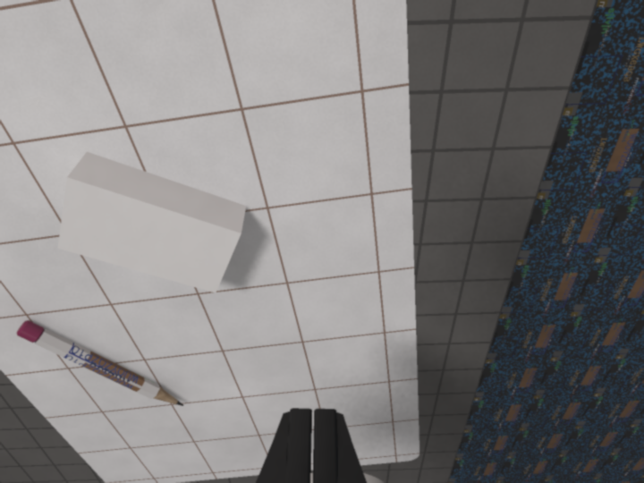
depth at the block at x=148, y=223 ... 18.3 centimetres
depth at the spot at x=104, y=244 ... 18.9 centimetres
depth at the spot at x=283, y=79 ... 16.9 centimetres
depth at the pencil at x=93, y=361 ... 25.5 centimetres
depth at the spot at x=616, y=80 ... 81.1 centimetres
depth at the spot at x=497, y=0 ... 15.5 centimetres
